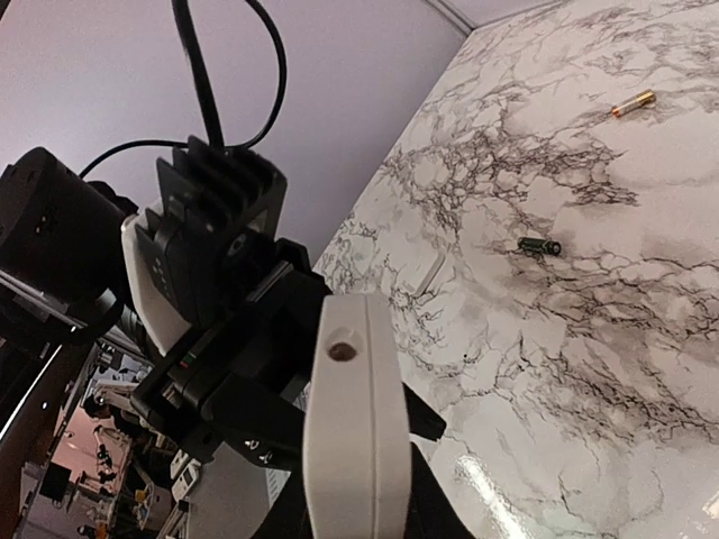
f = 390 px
(1) Say how far the ribbed black housing at (x=219, y=197) is from pixel (x=154, y=445).
Solution: 376.7 centimetres.
(2) does the ribbed black housing at (x=219, y=197) exceed 10 centimetres in distance from the camera
Solution: No.
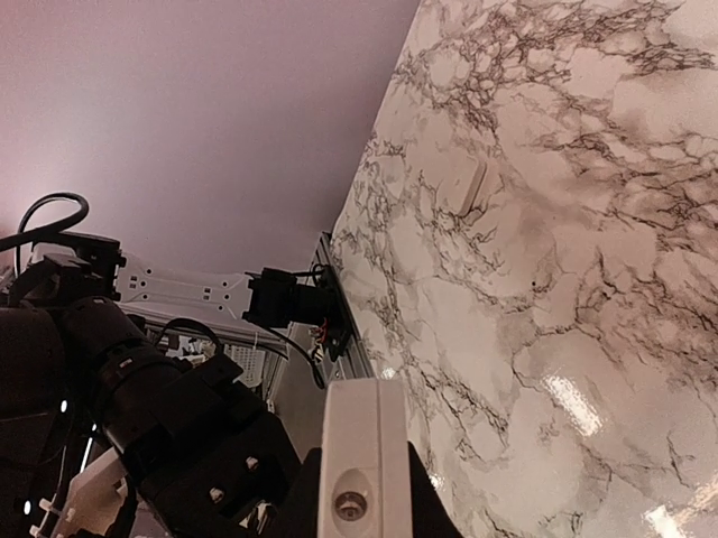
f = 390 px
(3) Say how far pixel (x=478, y=337) is from the remote at (x=470, y=189).
Solution: 13.6 centimetres.
(4) does the remote at (x=470, y=189) exceed 78 centimetres in distance from the camera
Solution: No.
